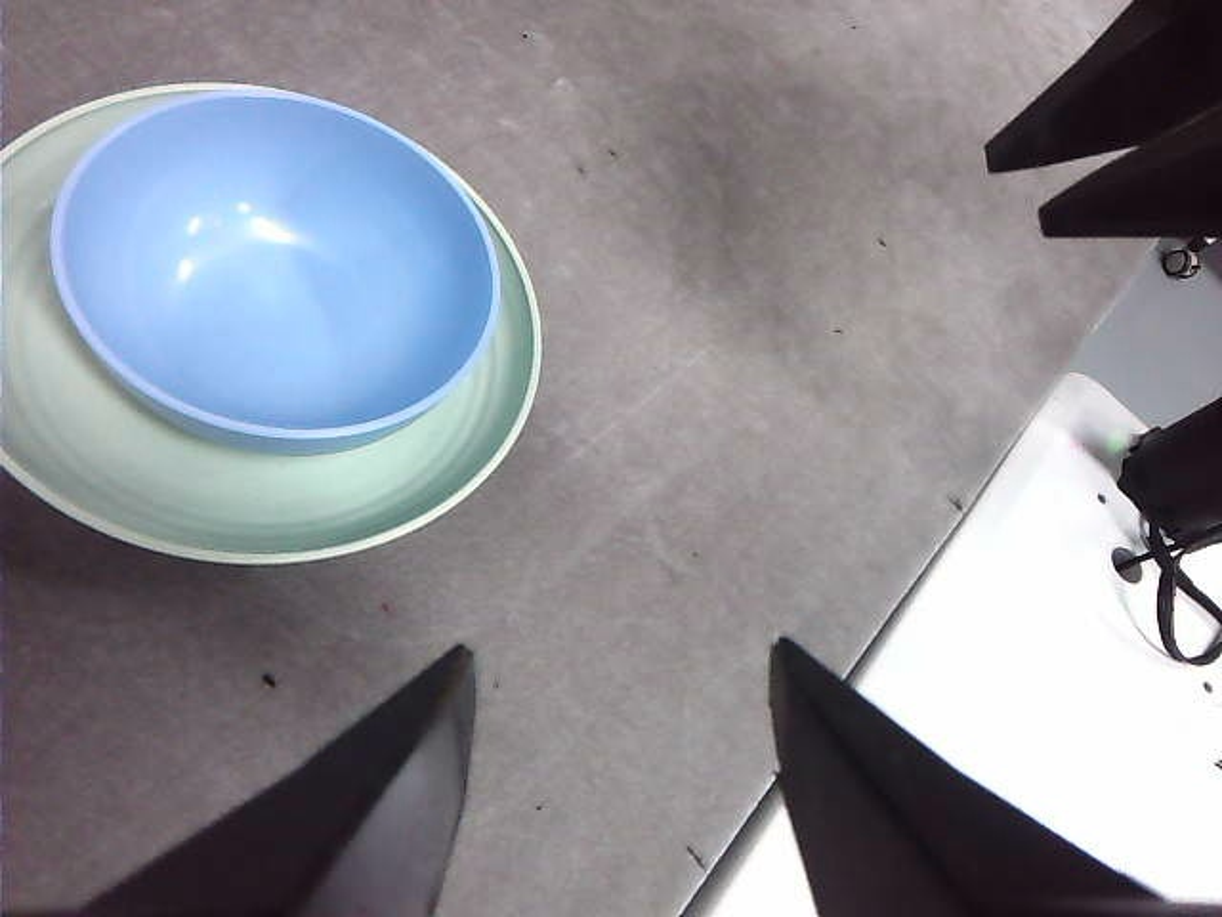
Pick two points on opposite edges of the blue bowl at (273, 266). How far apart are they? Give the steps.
Real span ~ 13.5 cm
Edge pixels: (167, 417), (375, 120)
Span in pixels = sqrt((375 - 167)**2 + (417 - 120)**2) = 363 px
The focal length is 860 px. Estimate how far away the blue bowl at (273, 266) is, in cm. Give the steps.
Distance = focal length * real span / span in pixels = 860 * 13.5 / 363 = 32.0 cm
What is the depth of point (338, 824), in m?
0.078
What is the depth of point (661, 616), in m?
0.347
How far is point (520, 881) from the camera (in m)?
0.286
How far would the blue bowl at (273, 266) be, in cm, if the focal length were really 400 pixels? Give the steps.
Distance = focal length * real span / span in pixels = 400 * 13.5 / 363 = 14.9 cm
